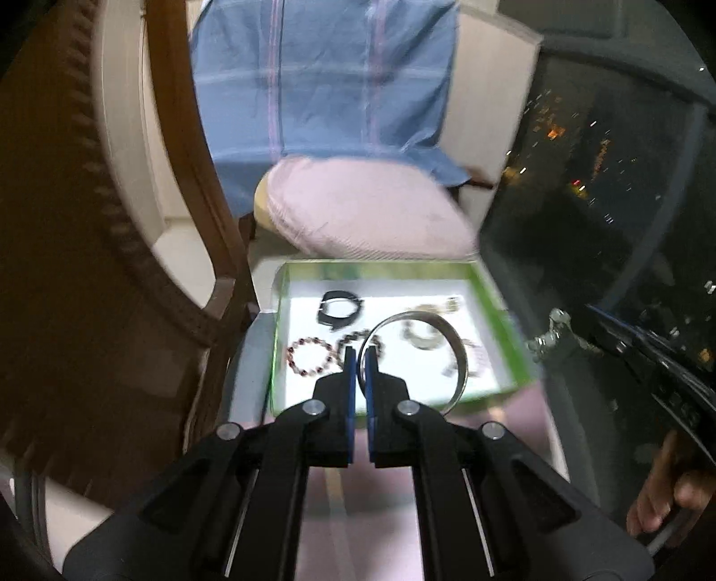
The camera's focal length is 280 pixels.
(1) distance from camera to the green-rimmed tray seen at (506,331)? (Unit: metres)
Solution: 0.307
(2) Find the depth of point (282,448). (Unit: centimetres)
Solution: 6.1
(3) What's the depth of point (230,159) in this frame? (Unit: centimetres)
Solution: 70.7
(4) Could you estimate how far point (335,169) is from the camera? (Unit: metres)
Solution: 0.574
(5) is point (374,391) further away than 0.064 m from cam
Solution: Yes
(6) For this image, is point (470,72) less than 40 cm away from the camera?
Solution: No
